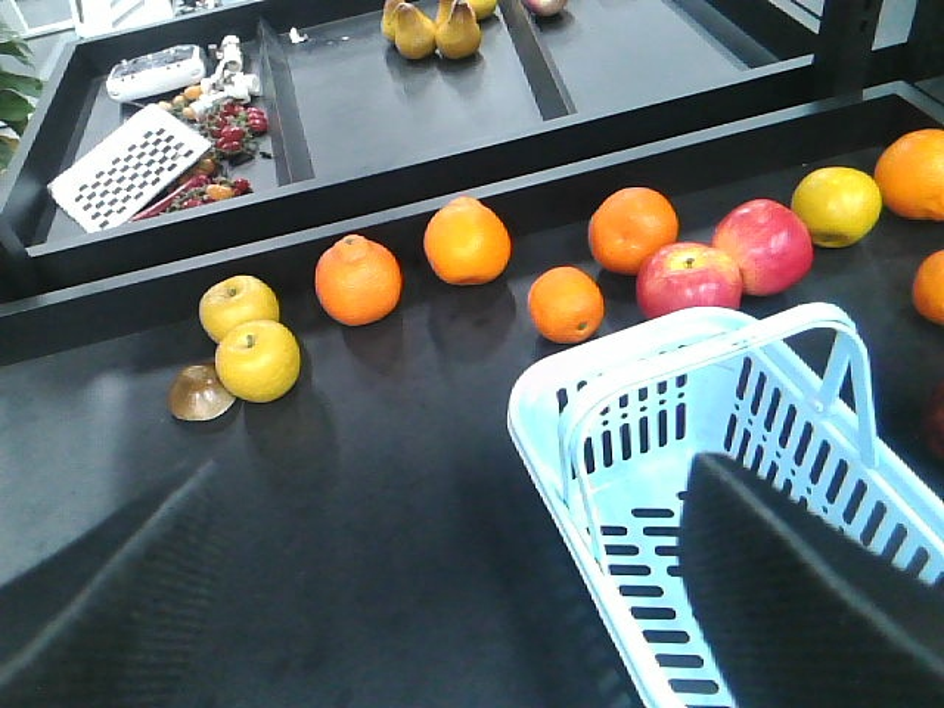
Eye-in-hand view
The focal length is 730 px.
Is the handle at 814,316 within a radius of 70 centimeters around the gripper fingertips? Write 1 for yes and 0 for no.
1

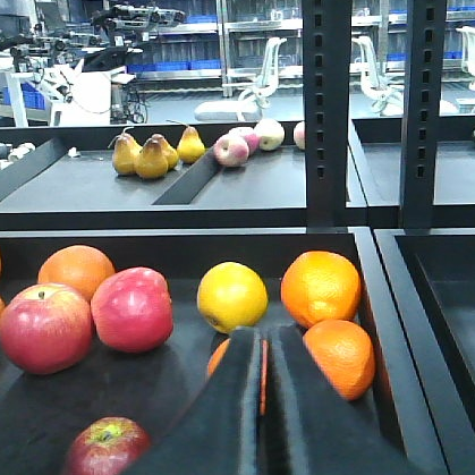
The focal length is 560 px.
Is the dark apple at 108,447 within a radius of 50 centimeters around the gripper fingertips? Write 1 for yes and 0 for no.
1

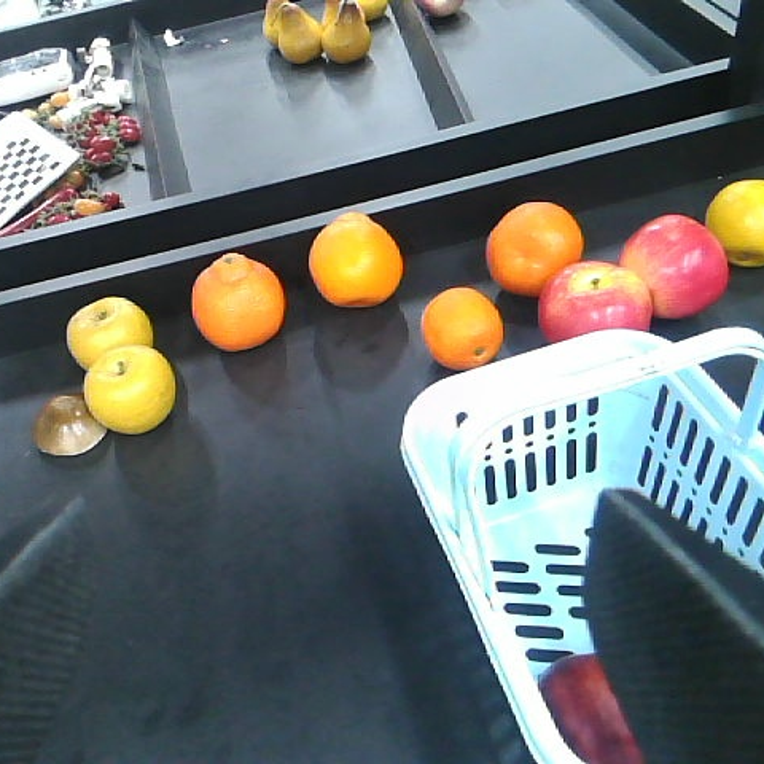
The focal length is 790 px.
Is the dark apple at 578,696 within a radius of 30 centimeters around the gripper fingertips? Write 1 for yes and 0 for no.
0

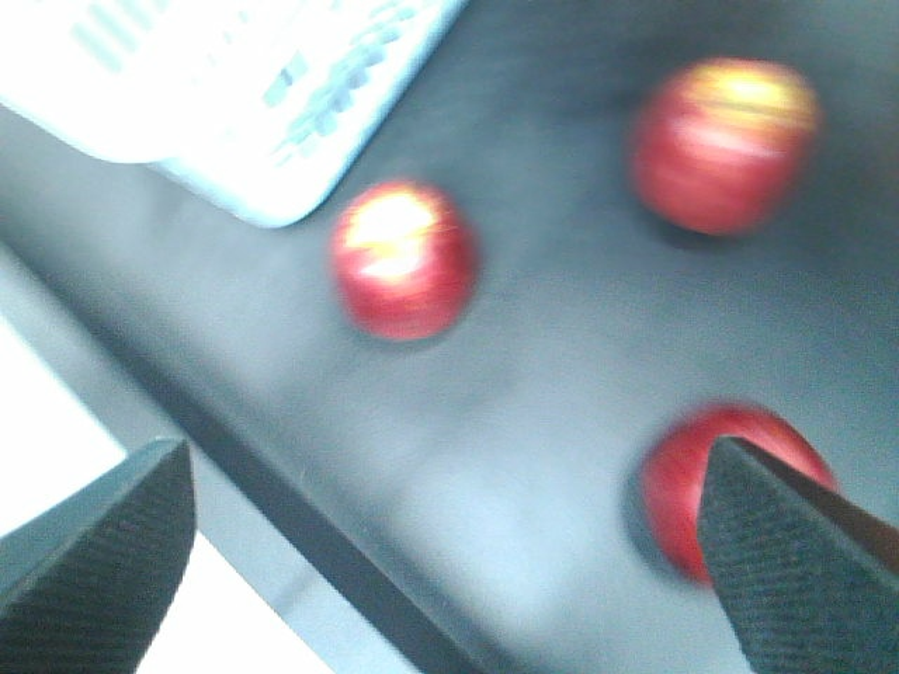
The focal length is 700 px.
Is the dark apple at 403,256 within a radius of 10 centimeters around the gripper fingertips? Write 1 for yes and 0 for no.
0

